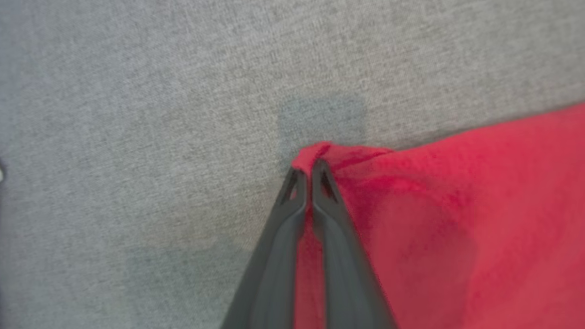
From this vantage point, how far off is the point at <503, 324>? Give it in centimeters. Tell me briefly. 9.5 centimetres.
does the point at <341, 171> exceed 5 centimetres in distance from the camera
Reply YES or NO. YES
please estimate depth for the garment at <452, 222>
Give it in centimeters. Tell me briefly. 9.2 centimetres from the camera.
What is the depth value of the point at <193, 321>? Give it in centimeters. Tell me briefly. 11.3 centimetres from the camera.
What is the depth value of the point at <517, 262>? Give it in centimeters. Answer in a sentence. I'd estimate 9.0 centimetres.
From the camera, how far is the point at <413, 295>? Give it in centimeters. Tell me briefly. Roughly 9.9 centimetres.
depth of the point at <303, 80>
Give it in centimeters. Answer in a sentence. Its depth is about 9.2 centimetres.
